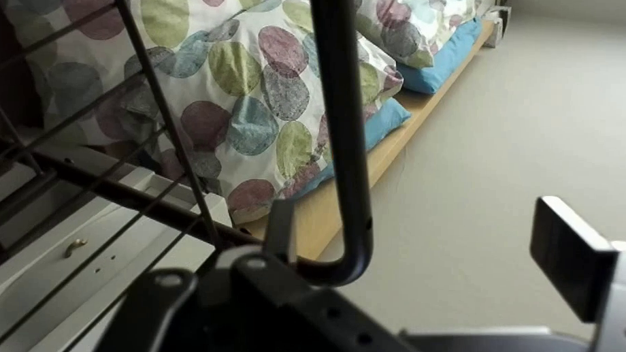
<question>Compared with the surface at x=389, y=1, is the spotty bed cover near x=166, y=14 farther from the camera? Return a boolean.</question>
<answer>false</answer>
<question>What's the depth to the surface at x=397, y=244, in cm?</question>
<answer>136.6 cm</answer>
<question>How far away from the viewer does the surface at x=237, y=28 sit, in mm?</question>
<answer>1160 mm</answer>
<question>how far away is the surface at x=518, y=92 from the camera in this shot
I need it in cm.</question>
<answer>191.9 cm</answer>
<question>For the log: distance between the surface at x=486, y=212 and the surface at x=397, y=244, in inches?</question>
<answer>11.2 in</answer>
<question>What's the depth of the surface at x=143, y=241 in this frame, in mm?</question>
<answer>906 mm</answer>
